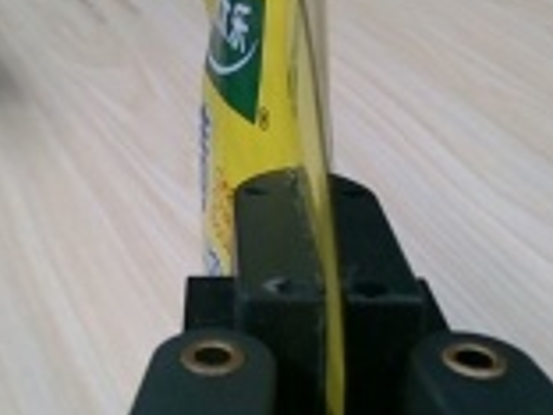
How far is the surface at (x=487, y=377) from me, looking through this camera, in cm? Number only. 7.1
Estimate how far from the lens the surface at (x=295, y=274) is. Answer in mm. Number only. 85
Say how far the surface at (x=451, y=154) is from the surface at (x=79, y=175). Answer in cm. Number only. 21.5
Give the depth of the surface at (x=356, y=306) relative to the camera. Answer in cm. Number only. 8.0
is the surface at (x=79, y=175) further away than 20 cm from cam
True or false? true
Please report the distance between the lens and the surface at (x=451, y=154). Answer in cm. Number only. 43.1
